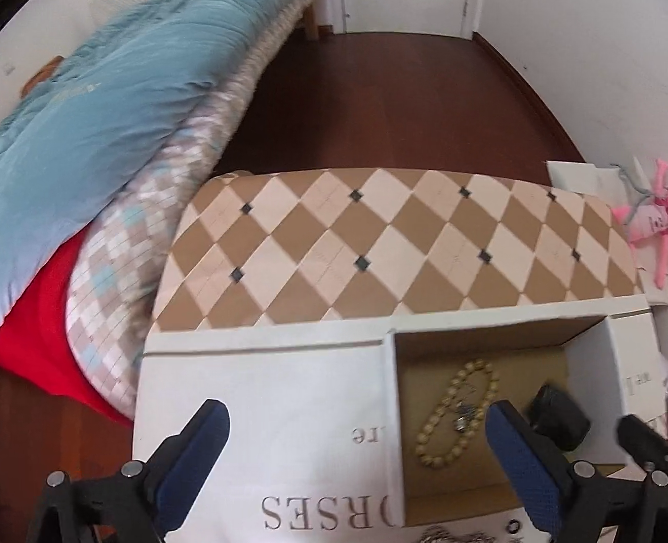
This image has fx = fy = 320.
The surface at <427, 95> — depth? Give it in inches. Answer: 47.4 in
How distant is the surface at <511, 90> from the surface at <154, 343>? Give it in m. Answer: 1.770 m
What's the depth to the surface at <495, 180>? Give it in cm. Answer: 33.1 cm
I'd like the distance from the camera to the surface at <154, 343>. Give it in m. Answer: 0.273 m
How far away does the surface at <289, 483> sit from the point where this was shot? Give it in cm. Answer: 20.4 cm
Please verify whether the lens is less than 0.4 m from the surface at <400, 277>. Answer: Yes
